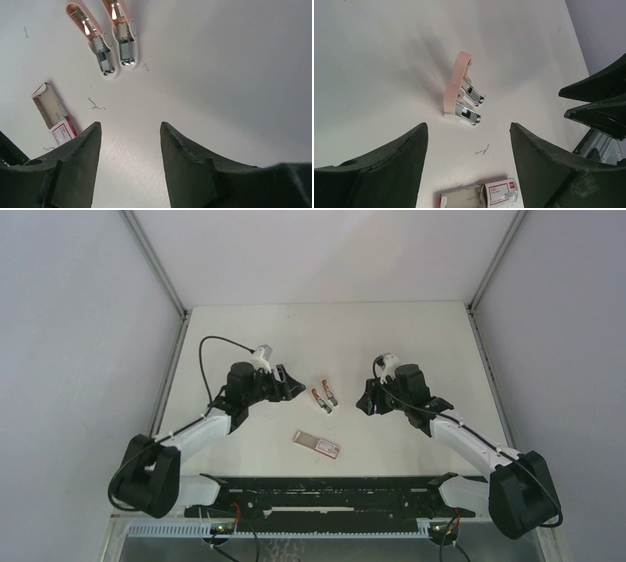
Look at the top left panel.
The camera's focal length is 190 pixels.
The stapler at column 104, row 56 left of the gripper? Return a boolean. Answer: True
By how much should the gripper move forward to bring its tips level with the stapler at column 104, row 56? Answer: About 13.5cm.
